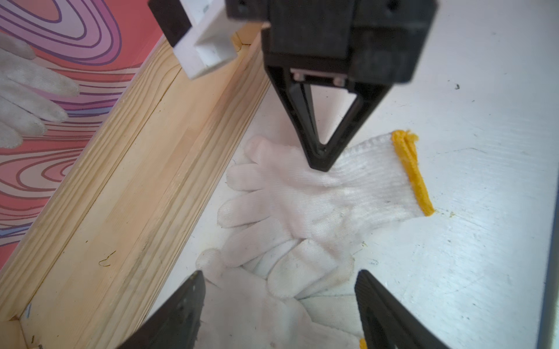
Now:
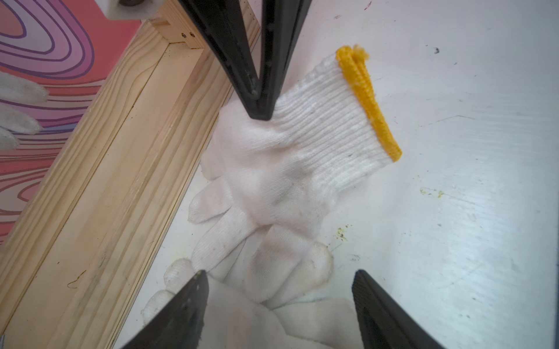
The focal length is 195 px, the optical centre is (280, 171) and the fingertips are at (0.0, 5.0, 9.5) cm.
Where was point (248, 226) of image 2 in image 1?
[283, 236]
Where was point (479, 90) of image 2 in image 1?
[491, 128]
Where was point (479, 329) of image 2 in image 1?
[476, 329]
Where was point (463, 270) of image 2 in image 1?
[466, 280]
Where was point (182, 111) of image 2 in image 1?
[221, 115]
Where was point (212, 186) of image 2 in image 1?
[248, 198]
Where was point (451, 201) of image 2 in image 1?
[460, 221]
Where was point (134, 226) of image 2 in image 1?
[173, 216]
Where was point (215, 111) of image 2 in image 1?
[247, 116]
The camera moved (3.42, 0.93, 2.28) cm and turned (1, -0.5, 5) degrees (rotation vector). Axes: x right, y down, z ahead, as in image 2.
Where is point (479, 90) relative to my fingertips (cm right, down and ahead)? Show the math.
Match in image 1: (491, 128)
Lens distortion: small, but non-square pixels can throw off triangulation
Depth ≈ 15.3 cm
Right of the camera ≈ 15.6 cm
Down from the camera ≈ -6.0 cm
Offset = (right, down, depth) - fingertips = (15.6, -6.0, 15.3) - (0.0, 5.0, 9.5) = (15.6, -11.0, 5.8) cm
If I closed now, would that point be between the fingertips? no
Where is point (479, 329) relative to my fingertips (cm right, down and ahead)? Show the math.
Match in image 1: (476, 329)
Lens distortion: small
Corrected for the turn = (476, 329) rotated by (-1, 0.5, -5) degrees = (496, 318)
Shift in x = 496 - 479 = 17 px
Pixels from centre = 496 - 280 = 216 px
Depth = (focal length * move right - pixels from centre * move ahead) / shift = (195 * 3.42 - 216 * 2.28) / 17 = (666.9 - 492.48) / 17 = 174.42 / 17 = 10.3 cm
Right of the camera ≈ 10.5 cm
Down from the camera ≈ 7.8 cm
Offset = (right, down, depth) - fingertips = (10.5, 7.8, 10.3) - (0.0, 5.0, 9.5) = (10.5, 2.8, 0.8) cm
If I closed now, would that point be between the fingertips? no
